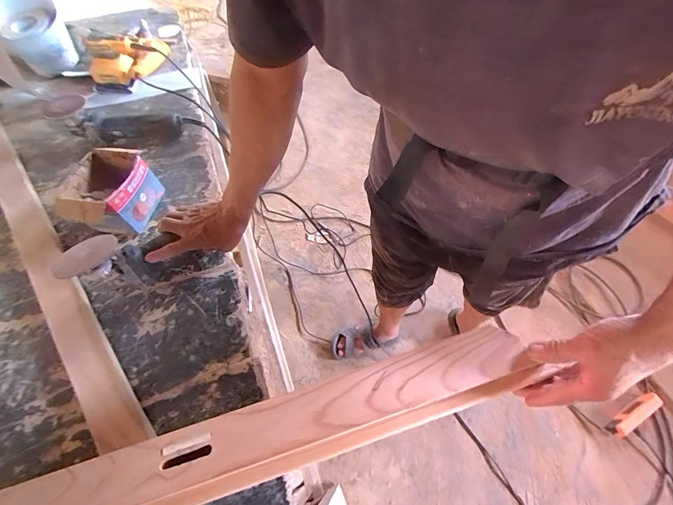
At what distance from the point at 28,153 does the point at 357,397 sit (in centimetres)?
90.6

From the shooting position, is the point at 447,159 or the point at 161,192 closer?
the point at 447,159

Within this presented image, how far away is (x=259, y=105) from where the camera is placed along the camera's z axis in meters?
0.406

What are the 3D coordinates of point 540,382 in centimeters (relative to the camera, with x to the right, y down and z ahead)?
(26.0, 16.5, 39.6)

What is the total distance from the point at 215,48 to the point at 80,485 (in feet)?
9.077

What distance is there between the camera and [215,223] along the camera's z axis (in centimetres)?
52.5

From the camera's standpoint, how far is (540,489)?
0.957 metres

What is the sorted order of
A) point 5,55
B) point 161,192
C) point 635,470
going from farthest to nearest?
point 635,470 > point 5,55 > point 161,192

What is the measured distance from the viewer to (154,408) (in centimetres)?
45.2

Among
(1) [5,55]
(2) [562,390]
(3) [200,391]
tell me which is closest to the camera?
(2) [562,390]

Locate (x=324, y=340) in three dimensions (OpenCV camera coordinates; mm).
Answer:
(-47, 339, 1203)

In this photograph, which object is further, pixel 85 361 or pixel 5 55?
pixel 5 55

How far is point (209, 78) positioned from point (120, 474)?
1.476 meters

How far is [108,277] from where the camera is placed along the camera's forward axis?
494 mm

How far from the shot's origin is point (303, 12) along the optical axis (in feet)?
0.868

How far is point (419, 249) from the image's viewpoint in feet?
1.975

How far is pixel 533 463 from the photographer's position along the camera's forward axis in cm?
99.2

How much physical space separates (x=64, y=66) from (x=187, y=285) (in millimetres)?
841

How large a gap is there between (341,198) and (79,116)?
3.731 feet

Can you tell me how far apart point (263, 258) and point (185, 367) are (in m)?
0.923

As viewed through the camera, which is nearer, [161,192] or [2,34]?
[161,192]

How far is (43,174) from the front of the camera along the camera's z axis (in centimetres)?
70.1

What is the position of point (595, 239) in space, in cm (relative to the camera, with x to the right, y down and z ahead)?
(37.1, -1.8, 44.4)
